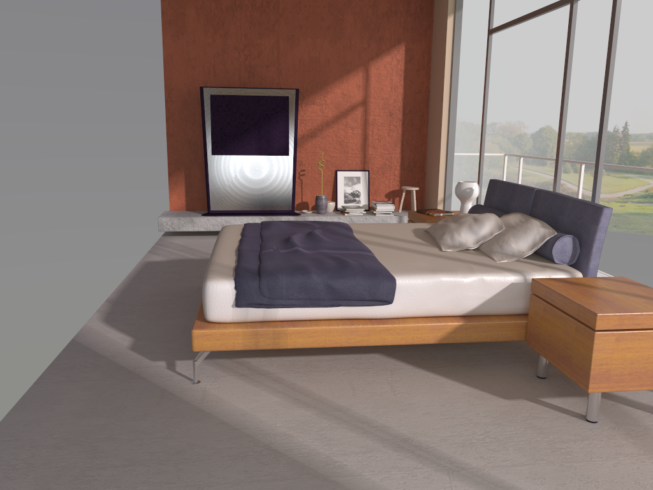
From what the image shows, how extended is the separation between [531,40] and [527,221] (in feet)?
69.0

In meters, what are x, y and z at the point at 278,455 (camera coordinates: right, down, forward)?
(-0.20, 0.90, 2.42)

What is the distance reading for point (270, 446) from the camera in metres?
2.49

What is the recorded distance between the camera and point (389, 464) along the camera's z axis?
7.75ft

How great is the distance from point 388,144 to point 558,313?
513cm

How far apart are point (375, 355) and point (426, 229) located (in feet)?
4.48

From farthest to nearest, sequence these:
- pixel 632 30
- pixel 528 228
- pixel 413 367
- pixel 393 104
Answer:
pixel 632 30, pixel 393 104, pixel 528 228, pixel 413 367

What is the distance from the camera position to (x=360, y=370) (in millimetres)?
3280

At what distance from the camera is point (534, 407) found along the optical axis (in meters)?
2.87

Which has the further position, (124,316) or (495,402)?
(124,316)

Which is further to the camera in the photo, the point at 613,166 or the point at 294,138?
the point at 294,138

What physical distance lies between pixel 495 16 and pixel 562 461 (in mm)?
23364

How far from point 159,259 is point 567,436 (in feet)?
14.7

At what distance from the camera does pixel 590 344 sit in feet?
8.57

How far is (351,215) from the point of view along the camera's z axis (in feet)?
23.9

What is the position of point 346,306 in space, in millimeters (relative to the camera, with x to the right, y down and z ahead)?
(112, 344, 3165)

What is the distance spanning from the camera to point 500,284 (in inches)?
128

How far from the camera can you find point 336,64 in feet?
24.3

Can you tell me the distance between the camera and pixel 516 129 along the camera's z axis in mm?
22948

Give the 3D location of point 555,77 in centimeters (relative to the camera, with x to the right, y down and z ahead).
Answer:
(886, -647, 2185)

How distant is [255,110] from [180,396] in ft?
15.6

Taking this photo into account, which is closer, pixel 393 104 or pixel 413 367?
pixel 413 367

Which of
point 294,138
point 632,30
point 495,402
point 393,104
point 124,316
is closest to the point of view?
point 495,402
